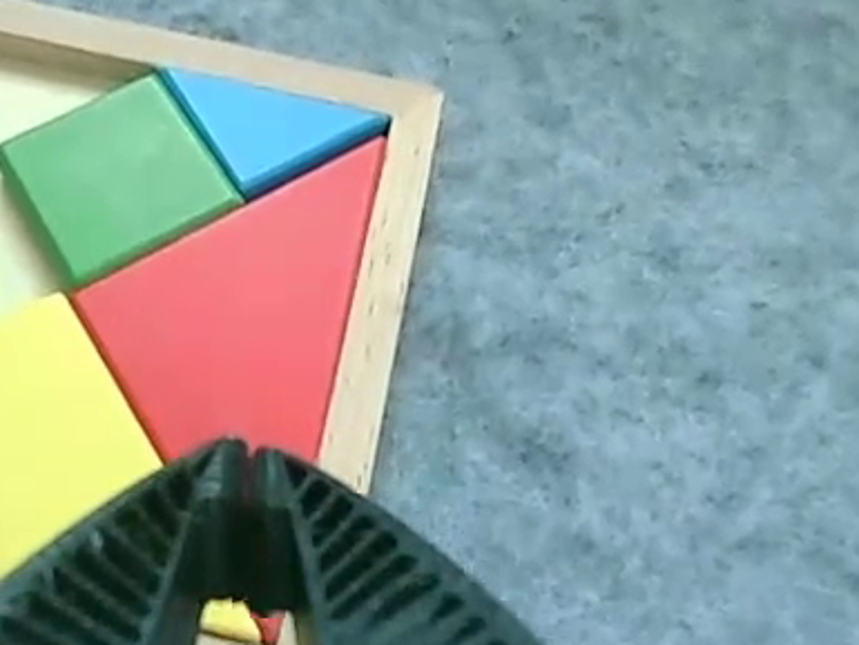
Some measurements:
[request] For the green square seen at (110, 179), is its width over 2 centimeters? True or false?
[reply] true
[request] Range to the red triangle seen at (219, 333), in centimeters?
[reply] around 17.5 centimeters
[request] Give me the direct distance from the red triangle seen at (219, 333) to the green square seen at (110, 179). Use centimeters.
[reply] around 3.7 centimeters
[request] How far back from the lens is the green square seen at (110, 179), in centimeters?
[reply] around 18.7 centimeters
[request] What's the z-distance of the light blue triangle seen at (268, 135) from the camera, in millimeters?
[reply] around 194 millimeters
